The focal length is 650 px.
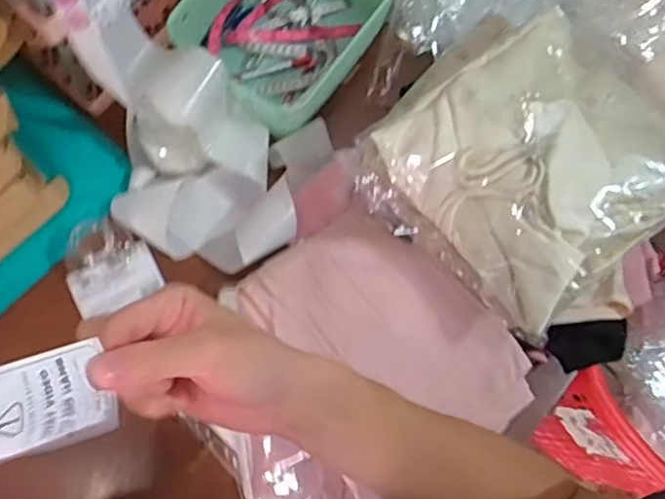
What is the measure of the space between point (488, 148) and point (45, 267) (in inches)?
19.79

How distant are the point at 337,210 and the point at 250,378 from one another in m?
0.401

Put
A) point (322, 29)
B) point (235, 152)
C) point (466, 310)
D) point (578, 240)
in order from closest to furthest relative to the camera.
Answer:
1. point (578, 240)
2. point (466, 310)
3. point (235, 152)
4. point (322, 29)

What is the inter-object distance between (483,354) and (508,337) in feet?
0.103

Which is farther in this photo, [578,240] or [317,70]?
[317,70]

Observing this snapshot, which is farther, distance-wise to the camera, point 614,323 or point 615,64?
point 615,64

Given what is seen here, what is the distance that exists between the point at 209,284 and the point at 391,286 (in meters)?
0.217

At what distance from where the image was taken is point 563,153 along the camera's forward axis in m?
0.612

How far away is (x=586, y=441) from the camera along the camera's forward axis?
120.1cm

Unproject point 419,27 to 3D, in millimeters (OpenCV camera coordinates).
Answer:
(101, -264, 796)

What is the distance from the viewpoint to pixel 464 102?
2.085 feet

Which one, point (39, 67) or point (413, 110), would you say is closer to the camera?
point (413, 110)

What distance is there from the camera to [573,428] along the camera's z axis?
1214 millimetres

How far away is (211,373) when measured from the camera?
1.091 ft

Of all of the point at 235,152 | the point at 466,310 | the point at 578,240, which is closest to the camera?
the point at 578,240

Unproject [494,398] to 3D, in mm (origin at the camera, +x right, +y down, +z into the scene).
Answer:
(159, 149, 664)

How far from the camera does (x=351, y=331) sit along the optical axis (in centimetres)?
68.2

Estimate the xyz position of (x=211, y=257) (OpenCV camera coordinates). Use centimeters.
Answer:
(-14.2, 0.9, 75.2)

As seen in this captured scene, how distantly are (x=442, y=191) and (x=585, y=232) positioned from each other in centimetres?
13.1

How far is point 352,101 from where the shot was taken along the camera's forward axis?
2.758 ft

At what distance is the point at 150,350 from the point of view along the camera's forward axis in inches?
12.40

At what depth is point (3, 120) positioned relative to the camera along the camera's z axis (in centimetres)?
65.6

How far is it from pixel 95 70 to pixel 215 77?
0.424 ft
